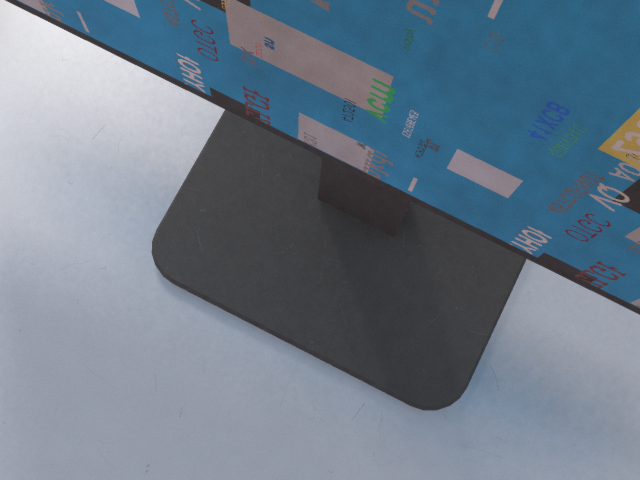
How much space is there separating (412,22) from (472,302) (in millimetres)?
304

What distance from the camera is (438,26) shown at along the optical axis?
0.287 m

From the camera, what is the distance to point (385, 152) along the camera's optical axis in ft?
1.356

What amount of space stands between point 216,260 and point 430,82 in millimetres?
274

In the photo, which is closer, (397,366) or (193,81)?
(193,81)

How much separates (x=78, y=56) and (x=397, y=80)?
33.8 cm

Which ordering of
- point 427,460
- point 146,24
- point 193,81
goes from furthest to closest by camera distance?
point 427,460 > point 193,81 > point 146,24

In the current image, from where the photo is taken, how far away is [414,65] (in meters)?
0.320

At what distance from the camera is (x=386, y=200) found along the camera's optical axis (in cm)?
51.3

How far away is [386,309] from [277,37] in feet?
0.826

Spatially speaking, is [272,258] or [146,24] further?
[272,258]

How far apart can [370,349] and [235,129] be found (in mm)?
168

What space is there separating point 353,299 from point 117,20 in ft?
0.761

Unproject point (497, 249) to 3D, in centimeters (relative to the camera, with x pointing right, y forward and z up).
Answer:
(11.4, 57.7, -0.6)

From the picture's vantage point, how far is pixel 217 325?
0.569 metres

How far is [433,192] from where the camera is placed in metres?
0.432

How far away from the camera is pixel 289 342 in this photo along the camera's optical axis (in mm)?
560

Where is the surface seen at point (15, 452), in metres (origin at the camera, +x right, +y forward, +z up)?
(-0.186, 0.547, -0.130)

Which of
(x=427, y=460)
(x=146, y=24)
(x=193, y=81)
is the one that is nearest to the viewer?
(x=146, y=24)

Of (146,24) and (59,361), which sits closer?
(146,24)

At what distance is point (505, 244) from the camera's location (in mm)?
453

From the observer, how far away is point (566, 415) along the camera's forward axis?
0.564 metres

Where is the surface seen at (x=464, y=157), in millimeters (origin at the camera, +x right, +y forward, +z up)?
(60, 374, 34)
